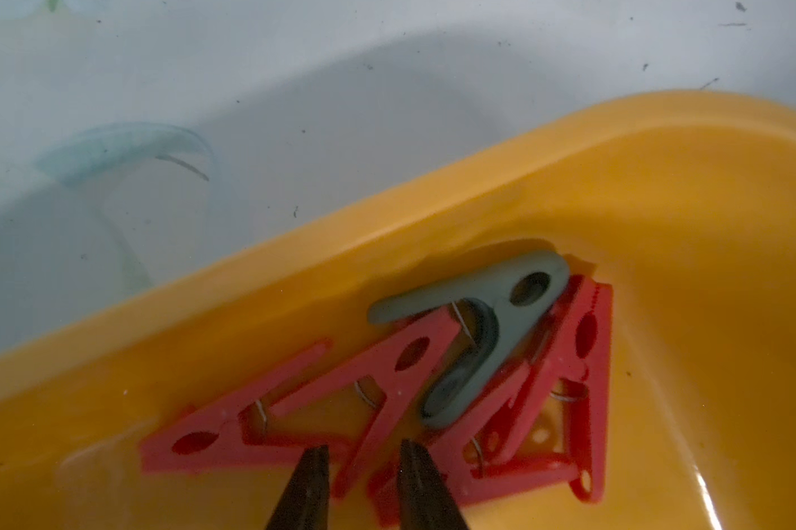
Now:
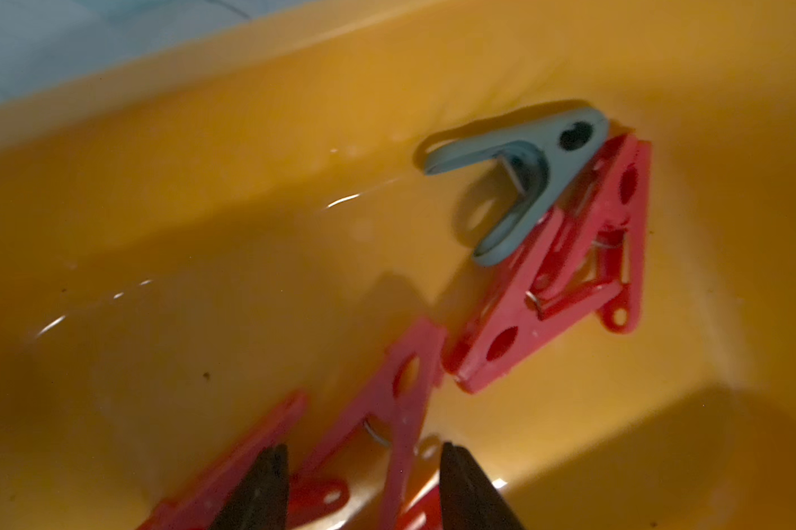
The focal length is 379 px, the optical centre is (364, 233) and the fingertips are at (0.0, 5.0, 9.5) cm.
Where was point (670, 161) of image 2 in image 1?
[636, 302]
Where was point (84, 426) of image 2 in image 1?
out of view
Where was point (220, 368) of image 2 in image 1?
out of view
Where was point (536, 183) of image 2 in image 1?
[488, 337]
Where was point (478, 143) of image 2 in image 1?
[422, 301]
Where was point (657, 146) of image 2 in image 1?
[619, 288]
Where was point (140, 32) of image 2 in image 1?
[93, 193]
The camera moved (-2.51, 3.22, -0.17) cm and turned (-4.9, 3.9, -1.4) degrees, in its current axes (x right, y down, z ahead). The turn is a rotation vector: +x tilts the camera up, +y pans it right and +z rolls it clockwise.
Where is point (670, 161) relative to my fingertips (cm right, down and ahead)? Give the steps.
Match in image 1: (636, 302)
Lens distortion: small
Without the rotation = (636, 302) rotated by (4.9, -3.9, 1.4) degrees = (594, 273)
Shift in y = 273 - 161 = 112 px
Pixels from centre = 273 - 233 = 40 px
Depth = (focal length × move down - pixels from centre × move ahead) / shift = (379 × 3.22 - 40 × (-0.17)) / 112 = (1220.38 - (-6.8)) / 112 = 1227.18 / 112 = 11.0 cm
Right of the camera = (x - centre x) × depth / focal length = (670 - 364) × 11.0 / 379 = 8.9 cm
Down from the camera = (y - centre y) × depth / focal length = (161 - 233) × 11.0 / 379 = -2.1 cm
Offset = (right, down, depth) - fingertips = (8.9, -2.1, 11.0) - (0.0, 5.0, 9.5) = (8.9, -7.1, 1.5) cm
Between the fingers? no
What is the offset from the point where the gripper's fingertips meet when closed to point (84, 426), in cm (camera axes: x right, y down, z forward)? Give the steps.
Match in image 1: out of view, so can't triangulate
Depth ≈ 10.1 cm
Right of the camera ≈ -7.5 cm
Down from the camera ≈ 4.8 cm
Offset = (right, down, depth) - fingertips = (-7.5, 4.8, 10.1) - (0.0, 5.0, 9.5) = (-7.5, -0.2, 0.6) cm
Between the fingers? no
